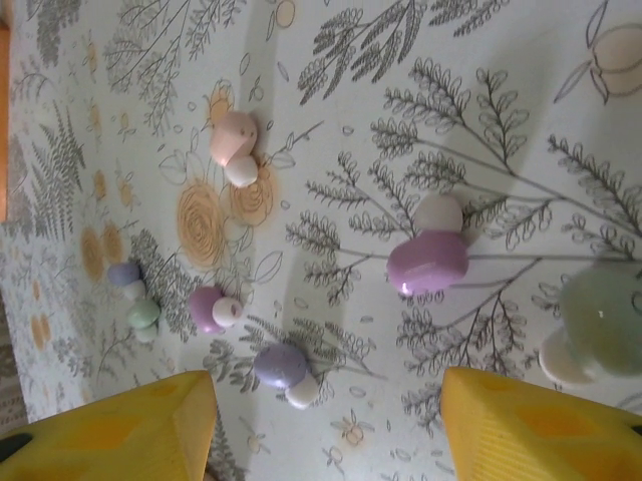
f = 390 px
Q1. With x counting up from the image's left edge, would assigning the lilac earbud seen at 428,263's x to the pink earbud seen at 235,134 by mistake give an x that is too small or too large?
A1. too large

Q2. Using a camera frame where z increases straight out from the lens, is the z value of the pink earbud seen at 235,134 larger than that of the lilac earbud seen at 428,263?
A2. yes

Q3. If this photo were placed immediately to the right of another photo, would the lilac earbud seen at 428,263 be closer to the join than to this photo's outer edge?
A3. no

